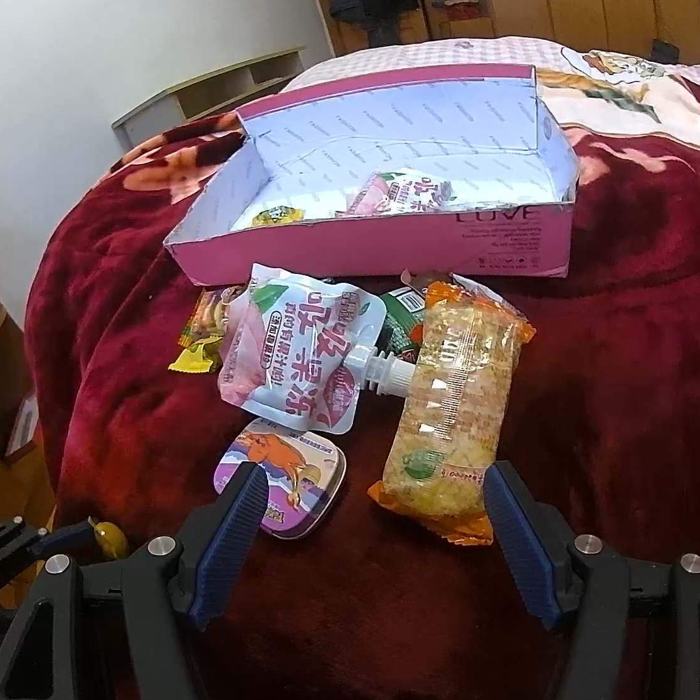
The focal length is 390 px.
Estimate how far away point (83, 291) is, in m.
0.325
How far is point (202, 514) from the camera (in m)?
0.082
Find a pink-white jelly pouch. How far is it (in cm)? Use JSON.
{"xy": [297, 352], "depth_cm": 17.1}
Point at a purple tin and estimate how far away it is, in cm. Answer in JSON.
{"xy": [284, 486], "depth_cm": 15.4}
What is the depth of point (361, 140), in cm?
31.8
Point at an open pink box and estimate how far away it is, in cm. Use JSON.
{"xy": [378, 252], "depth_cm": 21.8}
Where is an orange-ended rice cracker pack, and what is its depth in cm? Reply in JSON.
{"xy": [450, 408], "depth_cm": 14.6}
